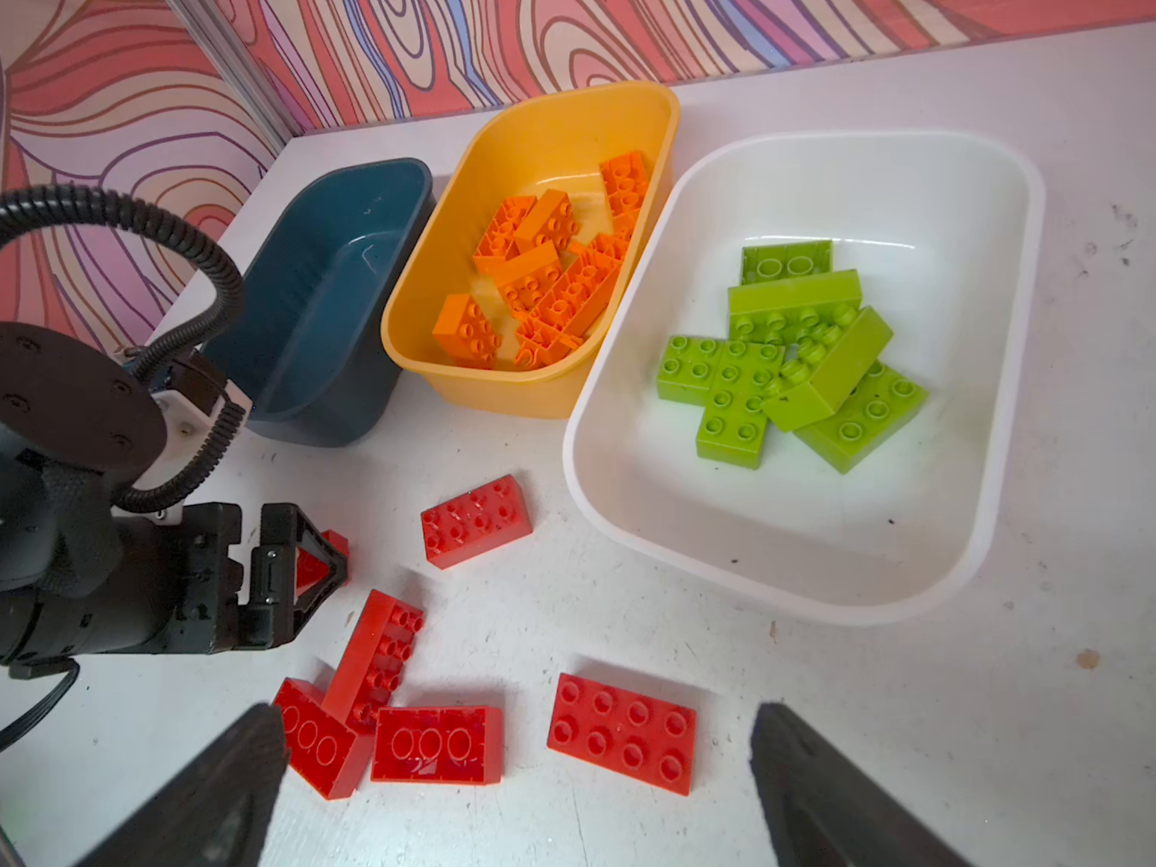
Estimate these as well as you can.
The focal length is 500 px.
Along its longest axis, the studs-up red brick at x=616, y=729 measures 6.3cm.
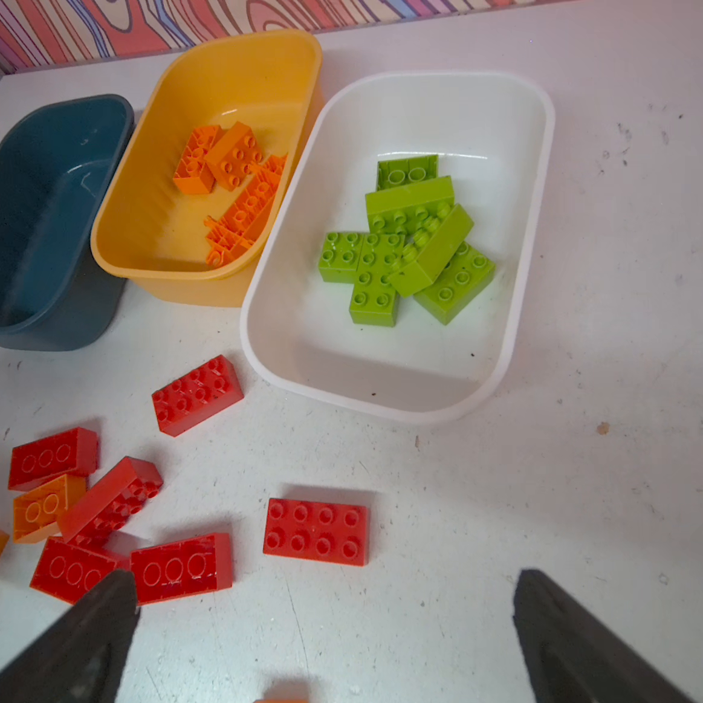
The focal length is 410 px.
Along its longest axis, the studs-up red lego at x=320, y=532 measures 6.4cm.
